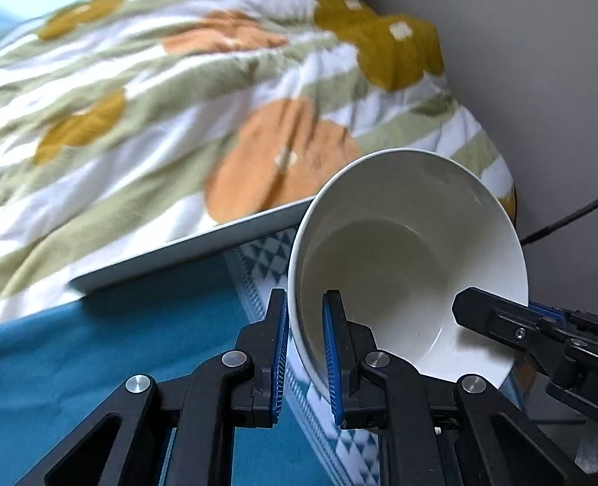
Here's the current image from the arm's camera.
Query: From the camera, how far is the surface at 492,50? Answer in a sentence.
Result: The surface at 492,50 is at a depth of 23.3 inches.
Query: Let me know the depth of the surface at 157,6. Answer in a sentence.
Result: The camera sees the surface at 157,6 at a depth of 23.4 inches.
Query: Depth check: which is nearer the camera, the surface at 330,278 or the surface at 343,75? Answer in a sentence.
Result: Of the surface at 330,278 and the surface at 343,75, nearest the camera position is the surface at 330,278.
